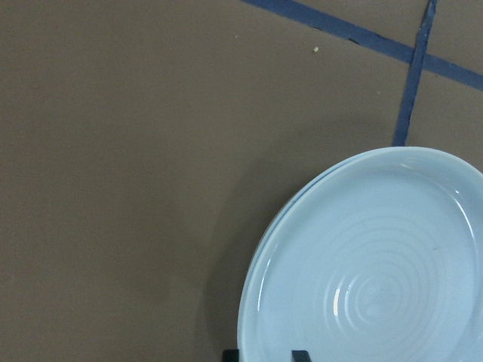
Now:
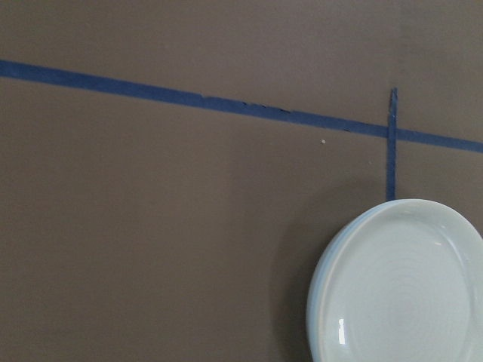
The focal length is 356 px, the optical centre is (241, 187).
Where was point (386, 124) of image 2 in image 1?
[412, 44]
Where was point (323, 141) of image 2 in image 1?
[315, 49]
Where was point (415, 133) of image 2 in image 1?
[450, 65]
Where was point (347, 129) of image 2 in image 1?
[355, 39]
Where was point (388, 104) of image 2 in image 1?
[420, 16]
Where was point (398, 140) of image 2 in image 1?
[424, 70]
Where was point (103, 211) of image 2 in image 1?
out of view
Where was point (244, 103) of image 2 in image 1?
out of view
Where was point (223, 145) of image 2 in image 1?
[165, 26]
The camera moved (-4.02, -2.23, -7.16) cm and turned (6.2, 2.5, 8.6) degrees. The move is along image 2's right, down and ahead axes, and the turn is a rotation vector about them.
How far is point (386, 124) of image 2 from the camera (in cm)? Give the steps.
In image 1: (412, 44)
Lens distortion: small
Without the rotation = (412, 44) rotated by (-6.2, -2.5, -8.6) degrees = (368, 68)
Disparity in y = 68 − 124 = -56 px
Pixels from centre = 68 − 187 = -119 px
Depth = (focal length × move down − pixels from centre × move ahead) ÷ disparity = (356 × (-2.23) − (-119) × (-7.16)) ÷ (-56) = (-793.88 − 852.04) ÷ (-56) = -1645.92 ÷ (-56) = 29.4 cm
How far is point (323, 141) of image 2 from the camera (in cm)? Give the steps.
In image 1: (315, 49)
Lens distortion: small
Without the rotation = (315, 49) rotated by (-6.2, -2.5, -8.6) degrees = (279, 84)
Disparity in y = 84 − 141 = -57 px
Pixels from centre = 84 − 187 = -103 px
Depth = (focal length × move down − pixels from centre × move ahead) ÷ disparity = (356 × (-2.23) − (-103) × (-7.16)) ÷ (-57) = (-793.88 − 737.48) ÷ (-57) = -1531.36 ÷ (-57) = 26.9 cm
